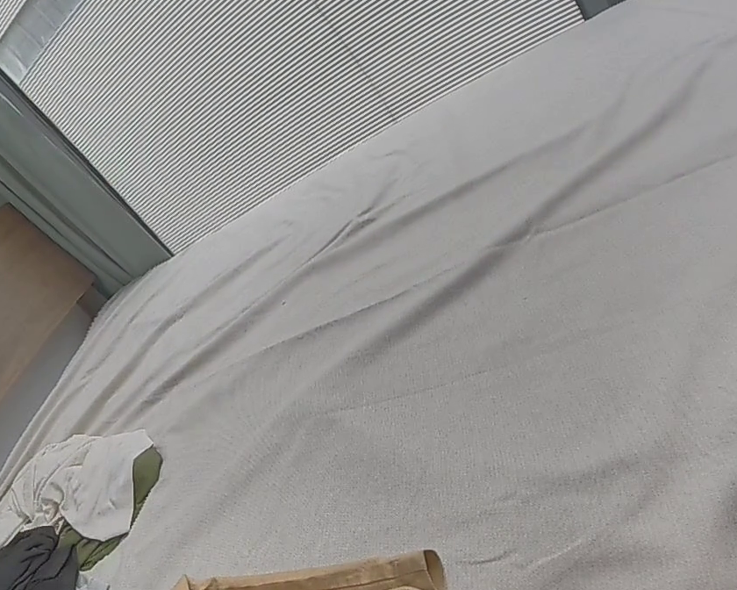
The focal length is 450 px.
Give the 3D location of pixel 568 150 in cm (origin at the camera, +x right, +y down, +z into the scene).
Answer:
(25.1, -17.5, 57.2)

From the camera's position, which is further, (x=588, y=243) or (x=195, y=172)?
(x=195, y=172)

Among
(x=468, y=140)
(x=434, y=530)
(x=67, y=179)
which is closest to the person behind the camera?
(x=434, y=530)

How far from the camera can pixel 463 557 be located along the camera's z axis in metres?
0.27

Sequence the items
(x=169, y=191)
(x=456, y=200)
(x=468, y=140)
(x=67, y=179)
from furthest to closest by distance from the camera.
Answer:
(x=169, y=191), (x=67, y=179), (x=468, y=140), (x=456, y=200)

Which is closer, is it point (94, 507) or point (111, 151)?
point (94, 507)

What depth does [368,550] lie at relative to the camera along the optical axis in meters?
0.30

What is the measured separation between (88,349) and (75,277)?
34.9cm

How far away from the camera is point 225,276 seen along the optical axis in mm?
875

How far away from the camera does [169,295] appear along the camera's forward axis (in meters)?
0.97

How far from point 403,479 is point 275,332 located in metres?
0.31

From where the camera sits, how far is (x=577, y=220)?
0.47m

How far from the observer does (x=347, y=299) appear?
0.56 m

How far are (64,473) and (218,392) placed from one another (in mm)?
248

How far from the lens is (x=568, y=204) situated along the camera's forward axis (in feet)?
1.62

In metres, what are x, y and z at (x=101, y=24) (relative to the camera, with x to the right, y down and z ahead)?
(-0.644, -0.774, 1.012)

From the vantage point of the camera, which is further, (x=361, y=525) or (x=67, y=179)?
(x=67, y=179)

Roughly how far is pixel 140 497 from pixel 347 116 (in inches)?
41.03

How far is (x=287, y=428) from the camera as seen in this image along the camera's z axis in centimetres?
43.7

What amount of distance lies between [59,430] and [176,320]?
32.8 centimetres

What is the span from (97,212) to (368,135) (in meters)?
0.80

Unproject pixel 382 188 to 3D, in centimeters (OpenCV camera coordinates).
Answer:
(2.7, -17.8, 79.4)

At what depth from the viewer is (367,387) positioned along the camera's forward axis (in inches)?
16.96
